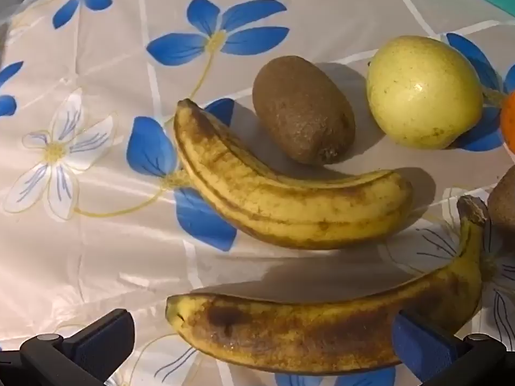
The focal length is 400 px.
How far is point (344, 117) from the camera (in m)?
0.199
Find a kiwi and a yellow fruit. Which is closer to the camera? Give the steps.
Kiwi: at (303, 111), depth ≈ 19.8 cm
Yellow fruit: at (423, 89), depth ≈ 17.6 cm
Depths: 17.6 < 19.8
Answer: yellow fruit
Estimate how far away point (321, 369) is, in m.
0.161
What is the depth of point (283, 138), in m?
0.207
